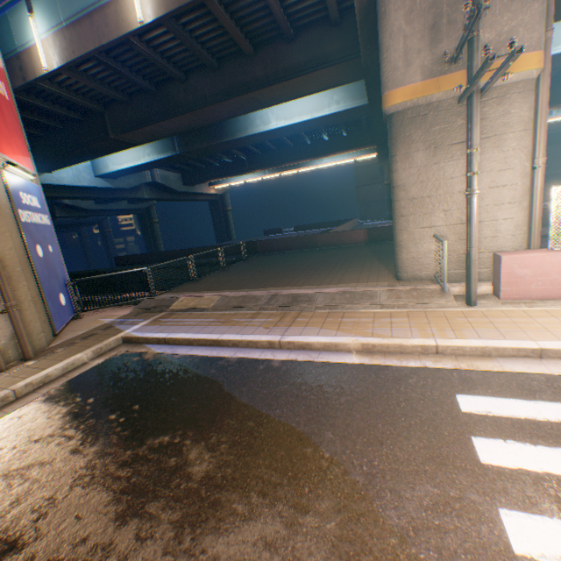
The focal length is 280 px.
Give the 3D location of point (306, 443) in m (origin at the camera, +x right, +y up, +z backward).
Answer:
(0.31, -1.92, -3.31)

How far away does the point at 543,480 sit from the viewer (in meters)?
2.53

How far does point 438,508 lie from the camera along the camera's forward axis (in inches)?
95.2

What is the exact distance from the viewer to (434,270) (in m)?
7.71

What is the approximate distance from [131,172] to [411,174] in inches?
926

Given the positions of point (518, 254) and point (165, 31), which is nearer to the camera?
point (518, 254)

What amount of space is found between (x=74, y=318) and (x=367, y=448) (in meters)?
10.5

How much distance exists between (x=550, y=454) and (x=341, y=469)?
6.70ft

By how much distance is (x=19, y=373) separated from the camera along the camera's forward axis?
5.85m

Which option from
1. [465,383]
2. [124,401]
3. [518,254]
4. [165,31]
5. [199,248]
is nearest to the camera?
[465,383]

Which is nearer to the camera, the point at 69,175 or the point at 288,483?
the point at 288,483

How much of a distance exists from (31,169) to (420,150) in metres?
11.4

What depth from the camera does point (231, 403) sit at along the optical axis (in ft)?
13.9

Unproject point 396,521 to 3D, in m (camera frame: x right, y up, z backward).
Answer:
(0.98, -2.03, -2.37)

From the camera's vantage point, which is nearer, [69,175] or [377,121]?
[377,121]

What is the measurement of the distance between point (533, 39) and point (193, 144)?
18.3 m

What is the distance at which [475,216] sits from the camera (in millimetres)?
5598

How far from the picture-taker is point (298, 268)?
12203mm

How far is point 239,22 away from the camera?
33.7ft

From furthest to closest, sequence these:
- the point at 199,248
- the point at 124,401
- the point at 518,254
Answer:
the point at 199,248 > the point at 518,254 > the point at 124,401

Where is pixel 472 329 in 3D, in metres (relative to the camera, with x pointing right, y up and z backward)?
(3.45, -0.88, -5.05)

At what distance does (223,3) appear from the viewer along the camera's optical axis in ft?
30.6

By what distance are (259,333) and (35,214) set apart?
25.1 feet
